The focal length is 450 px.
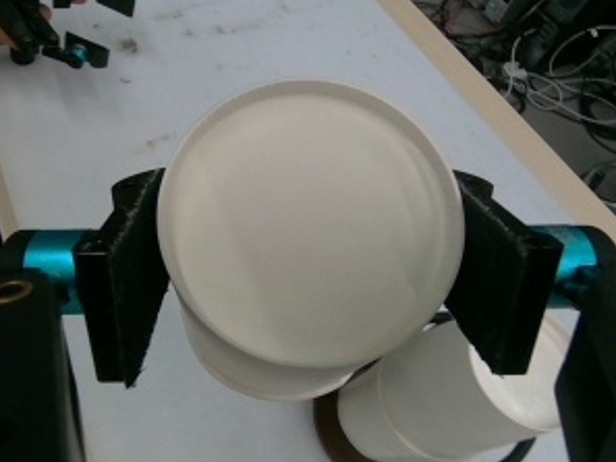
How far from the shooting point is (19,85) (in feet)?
1.469

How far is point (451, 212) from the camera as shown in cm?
9.6

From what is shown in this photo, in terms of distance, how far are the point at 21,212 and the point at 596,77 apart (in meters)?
1.903

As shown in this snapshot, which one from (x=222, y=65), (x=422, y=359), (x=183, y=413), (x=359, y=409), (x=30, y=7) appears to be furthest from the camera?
(x=222, y=65)

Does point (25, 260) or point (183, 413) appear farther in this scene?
point (183, 413)

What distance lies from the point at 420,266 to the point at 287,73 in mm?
476

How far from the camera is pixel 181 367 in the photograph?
1.158 ft

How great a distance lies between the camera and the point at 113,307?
7.5cm

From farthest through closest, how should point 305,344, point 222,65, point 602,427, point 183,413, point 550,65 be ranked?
point 550,65 > point 222,65 > point 183,413 > point 305,344 > point 602,427

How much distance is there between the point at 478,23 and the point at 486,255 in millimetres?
1963

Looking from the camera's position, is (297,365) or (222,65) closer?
(297,365)

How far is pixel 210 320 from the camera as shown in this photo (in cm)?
8.8

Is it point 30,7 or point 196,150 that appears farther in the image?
point 30,7

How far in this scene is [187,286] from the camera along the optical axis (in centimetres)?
8.8

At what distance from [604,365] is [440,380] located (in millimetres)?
161

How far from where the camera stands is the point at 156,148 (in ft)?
1.456

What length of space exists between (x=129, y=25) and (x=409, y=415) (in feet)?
1.687

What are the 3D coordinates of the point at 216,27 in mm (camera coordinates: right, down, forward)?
(-112, -251, 542)

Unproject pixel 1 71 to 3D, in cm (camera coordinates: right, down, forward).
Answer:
(-33.3, -17.4, 45.3)

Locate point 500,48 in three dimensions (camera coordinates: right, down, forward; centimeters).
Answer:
(67.4, -64.4, 165.0)

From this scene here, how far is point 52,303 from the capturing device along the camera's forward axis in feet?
0.209

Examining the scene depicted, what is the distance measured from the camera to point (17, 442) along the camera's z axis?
4.4 centimetres

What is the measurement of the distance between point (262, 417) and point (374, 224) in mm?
296
